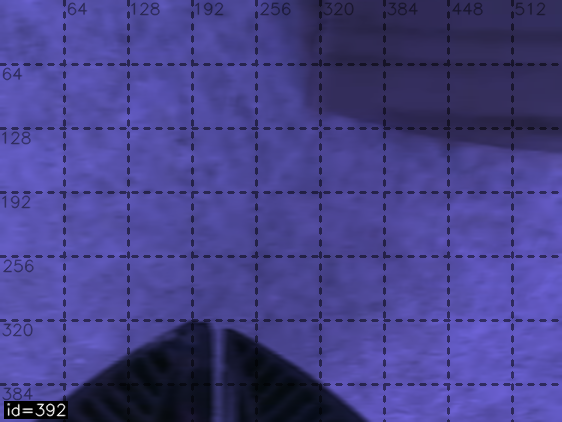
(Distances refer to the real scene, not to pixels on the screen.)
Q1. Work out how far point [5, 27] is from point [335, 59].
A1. I'd say 95 mm.

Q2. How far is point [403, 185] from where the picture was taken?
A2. Maybe 214 mm.

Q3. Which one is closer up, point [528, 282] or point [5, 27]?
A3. It's point [5, 27].

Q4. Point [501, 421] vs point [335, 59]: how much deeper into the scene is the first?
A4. Estimated 85 mm.

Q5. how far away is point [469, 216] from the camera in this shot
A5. Looks like 218 mm.

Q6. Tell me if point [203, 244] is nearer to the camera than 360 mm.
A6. yes

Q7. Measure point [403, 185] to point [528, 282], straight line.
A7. Around 54 mm.

